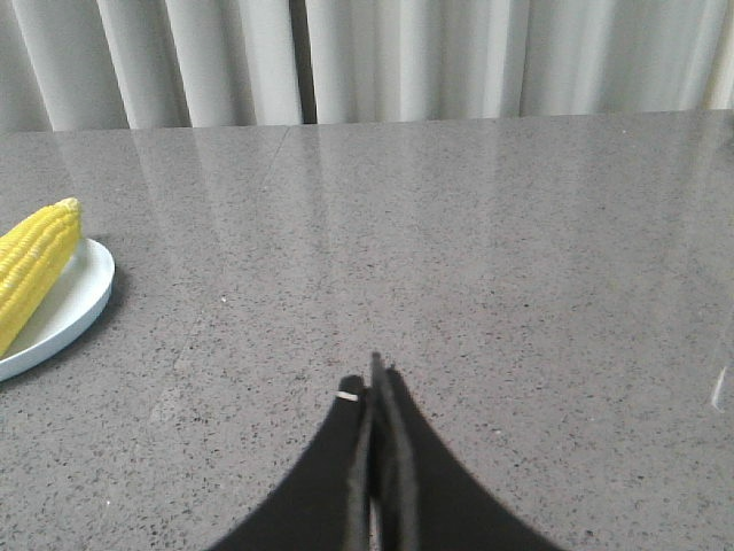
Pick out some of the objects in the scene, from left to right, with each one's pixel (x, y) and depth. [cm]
- yellow corn cob: [36, 251], 41.1 cm
- white plate: [82, 290], 44.2 cm

